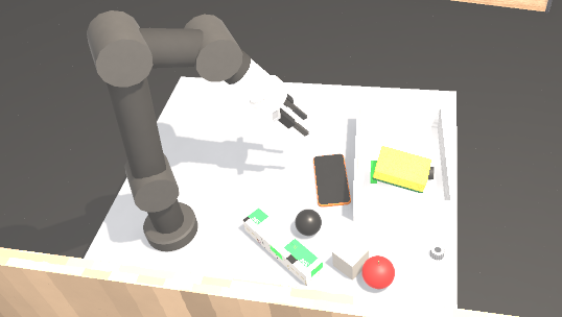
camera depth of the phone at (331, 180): 126.3 centimeters.
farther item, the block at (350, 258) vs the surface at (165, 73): The surface at (165, 73).
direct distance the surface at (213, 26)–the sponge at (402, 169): 48.9 centimeters.
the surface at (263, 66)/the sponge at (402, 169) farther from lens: The surface at (263, 66).
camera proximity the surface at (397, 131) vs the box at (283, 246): The box at (283, 246).
